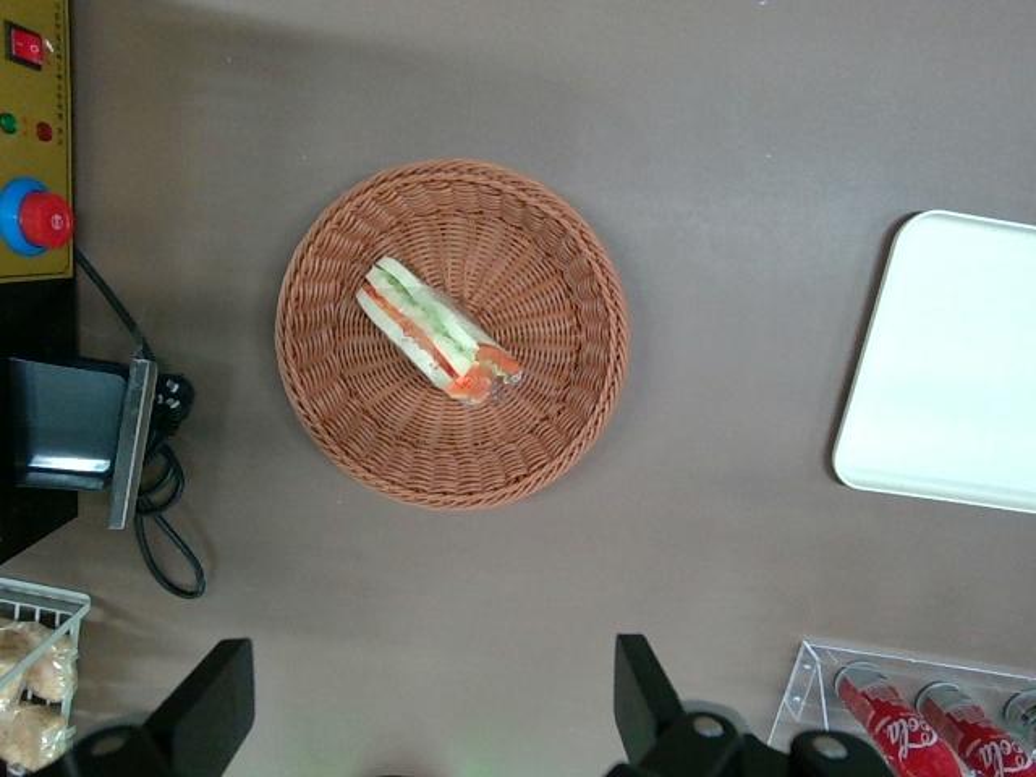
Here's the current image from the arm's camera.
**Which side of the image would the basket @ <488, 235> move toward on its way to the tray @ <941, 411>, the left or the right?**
right

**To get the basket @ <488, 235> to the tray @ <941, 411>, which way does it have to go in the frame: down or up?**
down

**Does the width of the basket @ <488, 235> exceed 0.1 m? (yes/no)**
Yes

